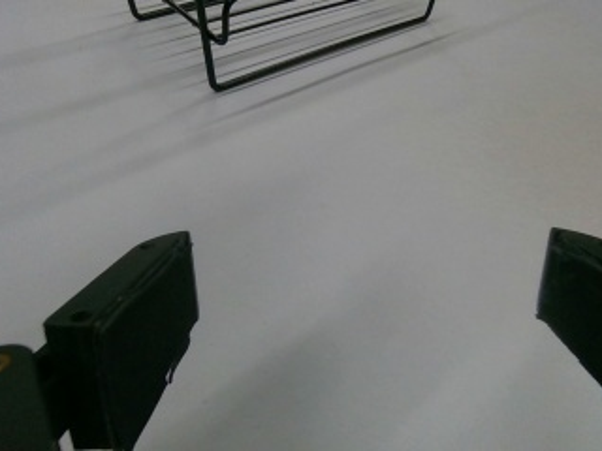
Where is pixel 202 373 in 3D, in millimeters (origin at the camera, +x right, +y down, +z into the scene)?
(-34, 51, 142)

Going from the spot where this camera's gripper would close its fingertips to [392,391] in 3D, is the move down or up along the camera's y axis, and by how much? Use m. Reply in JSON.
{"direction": "down", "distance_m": 0.050}

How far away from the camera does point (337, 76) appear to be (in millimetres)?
266

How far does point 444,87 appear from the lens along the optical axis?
0.266 metres

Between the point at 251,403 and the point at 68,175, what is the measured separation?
0.456ft

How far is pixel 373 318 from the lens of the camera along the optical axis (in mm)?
158

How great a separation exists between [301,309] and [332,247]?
0.033m

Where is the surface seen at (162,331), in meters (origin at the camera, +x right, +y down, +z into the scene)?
(-0.027, 0.021, 0.081)

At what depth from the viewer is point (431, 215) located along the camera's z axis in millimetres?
193

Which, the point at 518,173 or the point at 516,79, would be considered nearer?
the point at 518,173

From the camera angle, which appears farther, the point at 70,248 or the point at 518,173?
the point at 518,173

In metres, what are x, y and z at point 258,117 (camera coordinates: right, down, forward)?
(-0.024, -0.061, 0.234)

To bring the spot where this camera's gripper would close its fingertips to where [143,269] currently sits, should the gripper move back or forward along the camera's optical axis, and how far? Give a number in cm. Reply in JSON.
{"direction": "back", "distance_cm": 3.4}

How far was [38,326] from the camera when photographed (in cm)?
15.1

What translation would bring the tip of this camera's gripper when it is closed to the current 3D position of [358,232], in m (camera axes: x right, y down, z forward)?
(0.010, -0.005, 0.072)

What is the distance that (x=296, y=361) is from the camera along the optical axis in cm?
14.6

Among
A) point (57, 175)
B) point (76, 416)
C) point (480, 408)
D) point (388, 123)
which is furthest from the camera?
point (388, 123)

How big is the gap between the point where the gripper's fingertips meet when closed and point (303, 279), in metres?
0.059

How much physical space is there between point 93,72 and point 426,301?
234 mm

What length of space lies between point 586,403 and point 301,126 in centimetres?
18.2

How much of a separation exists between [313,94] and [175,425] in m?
0.193

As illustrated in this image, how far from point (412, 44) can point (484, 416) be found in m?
0.261

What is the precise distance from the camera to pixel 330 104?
9.70 inches

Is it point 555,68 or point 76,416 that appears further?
point 555,68

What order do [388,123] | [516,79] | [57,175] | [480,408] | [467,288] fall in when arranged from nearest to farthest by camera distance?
[480,408]
[467,288]
[57,175]
[388,123]
[516,79]

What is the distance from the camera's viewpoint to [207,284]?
16.4 centimetres

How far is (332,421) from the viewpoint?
0.133m
